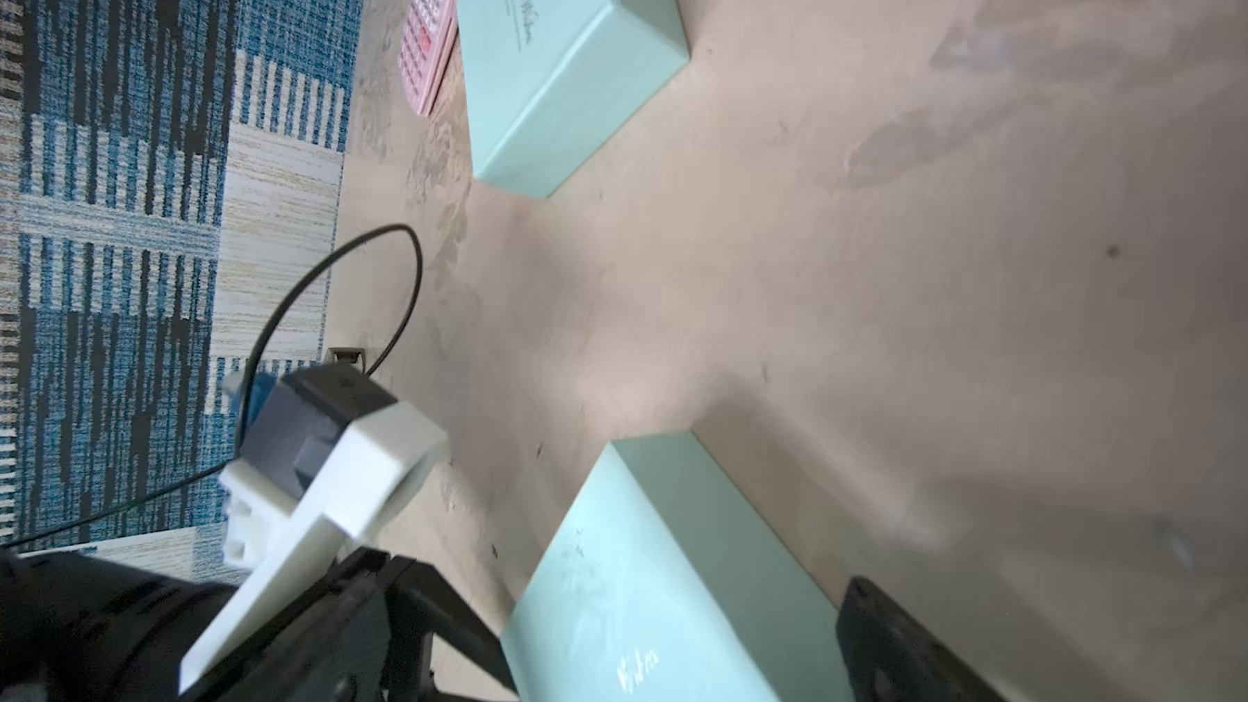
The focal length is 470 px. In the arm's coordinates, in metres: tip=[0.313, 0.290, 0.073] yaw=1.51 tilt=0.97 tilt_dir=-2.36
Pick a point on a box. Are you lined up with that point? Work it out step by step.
Box: at (672, 634)
Going straight down, the gripper lands at: (684, 579)
Offset right in the picture ≈ -0.003 m
Offset up in the picture ≈ -0.012 m
Picture right, in the arm's axes = (cos(yaw), sin(yaw)) = (cos(1.51), sin(1.51)) = (0.061, 0.998)
Picture up, in the arm's axes = (-sin(yaw), cos(yaw)) = (-0.998, 0.061)
Move = offset right · picture right + offset up · picture up = -0.003 · (0.061, 0.998) + (-0.012) · (-0.998, 0.061) = (0.012, -0.004) m
New position = tip + move = (0.313, 0.290) + (0.012, -0.004) = (0.325, 0.286) m
Distance to move = √(0.012² + (-0.004)²) = 0.013 m
Lined up (within 0.02 m)? 0.013 < 0.02, so yes
